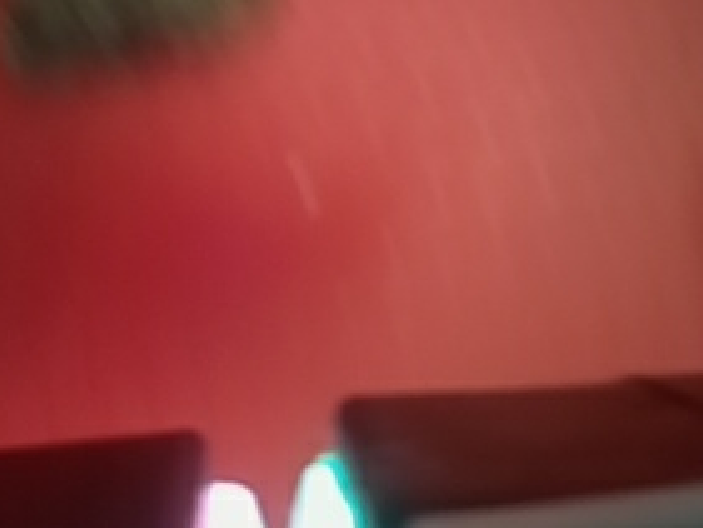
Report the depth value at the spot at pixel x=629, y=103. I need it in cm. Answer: About 13.9 cm from the camera.
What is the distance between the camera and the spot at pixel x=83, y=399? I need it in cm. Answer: Maybe 13.4 cm.
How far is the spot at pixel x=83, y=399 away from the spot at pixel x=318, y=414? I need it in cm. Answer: They're about 3.9 cm apart.
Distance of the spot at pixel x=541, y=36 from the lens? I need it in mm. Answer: Approximately 135 mm.
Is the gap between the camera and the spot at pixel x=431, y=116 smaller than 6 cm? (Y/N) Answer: N
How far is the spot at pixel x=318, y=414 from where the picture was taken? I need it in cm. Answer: Its depth is about 14.0 cm.
